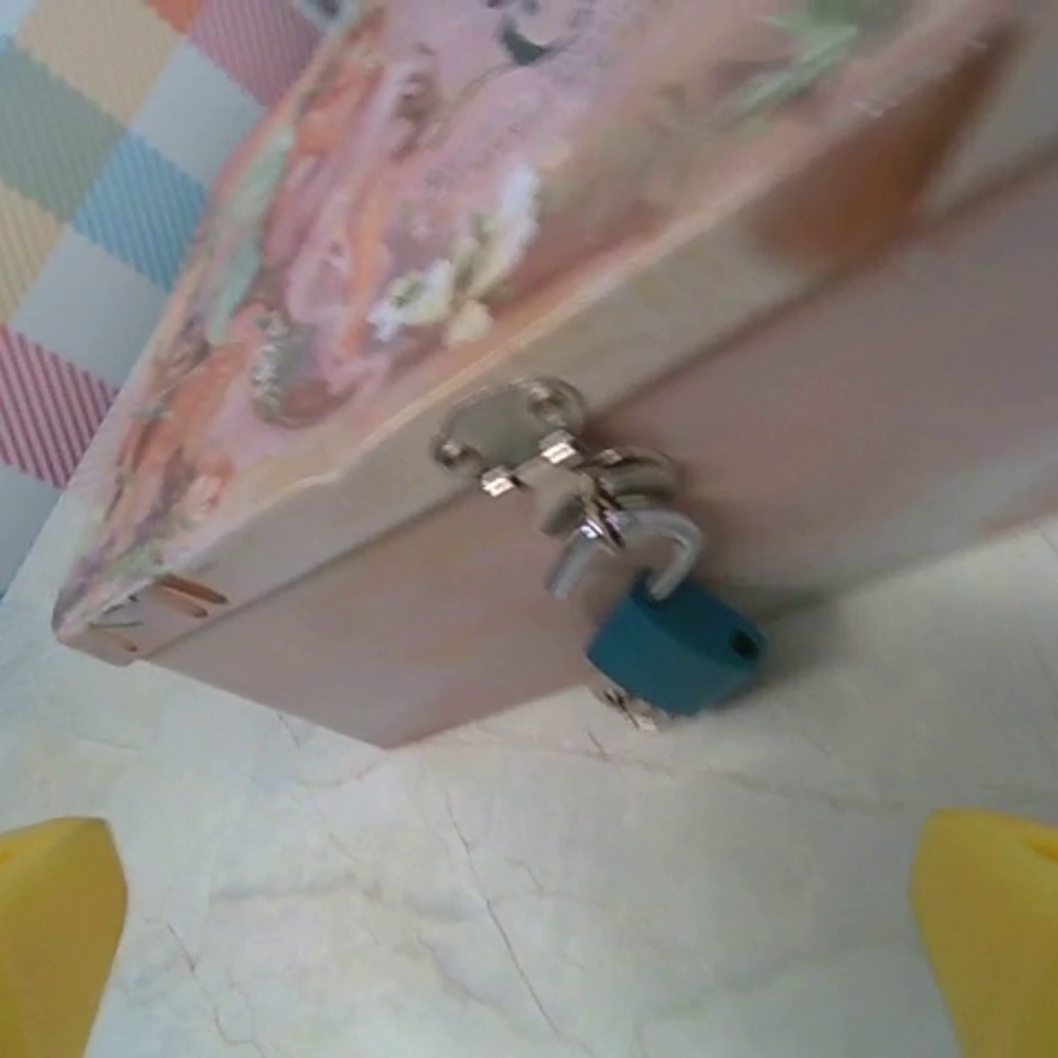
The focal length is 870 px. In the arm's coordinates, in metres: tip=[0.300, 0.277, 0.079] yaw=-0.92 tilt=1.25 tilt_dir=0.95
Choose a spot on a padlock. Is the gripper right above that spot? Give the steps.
Padlock: pixel (679, 651)
Where the gripper would land: (806, 964)
Error right in the picture ≈ 0.002 m
Error up in the picture ≈ 0.042 m
Picture right, in the arm's axes = (cos(yaw), sin(yaw)) = (cos(-0.92), sin(-0.92)) = (0.606, -0.796)
Picture up, in the arm's axes = (-sin(yaw), cos(yaw)) = (0.796, 0.606)
Move = error right · picture right + error up · picture up = 0.002 · (0.606, -0.796) + 0.042 · (0.796, 0.606) = (0.035, 0.024) m
Goal = tip + move = (0.300, 0.277) + (0.035, 0.024) = (0.335, 0.301) m
Length of the move = √(0.035² + 0.024²) = 0.042 m
Lined up (within 0.02 m)? 0.042 ≥ 0.02, so no
